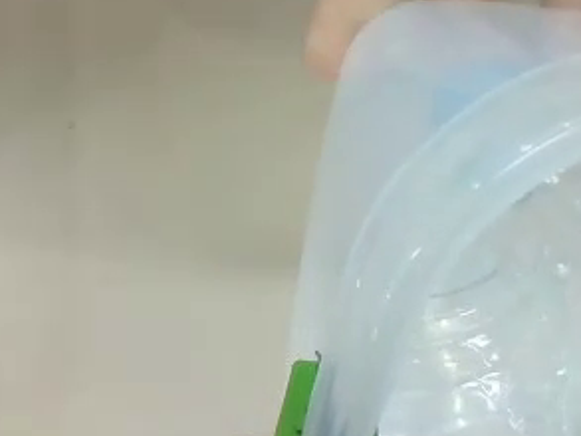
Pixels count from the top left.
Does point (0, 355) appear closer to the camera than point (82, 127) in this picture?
Nope.
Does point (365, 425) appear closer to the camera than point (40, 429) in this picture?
Yep.
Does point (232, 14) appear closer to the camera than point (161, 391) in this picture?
Yep.
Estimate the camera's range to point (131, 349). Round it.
About 0.38 meters.
